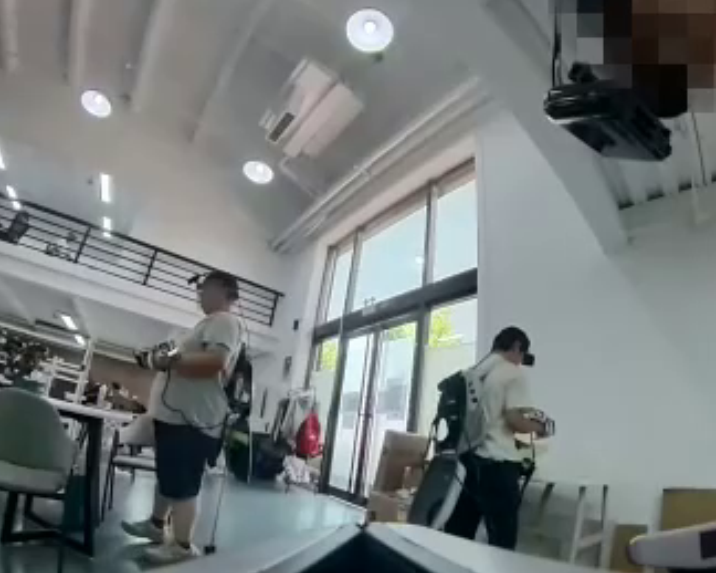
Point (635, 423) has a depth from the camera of 5.4ft.
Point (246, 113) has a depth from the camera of 19.0ft.
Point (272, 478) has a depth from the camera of 14.7ft.
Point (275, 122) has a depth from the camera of 15.4ft.
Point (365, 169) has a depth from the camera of 17.2ft.
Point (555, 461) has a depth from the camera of 6.3ft.
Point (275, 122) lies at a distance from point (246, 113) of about 5.2ft.
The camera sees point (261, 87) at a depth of 17.5ft.
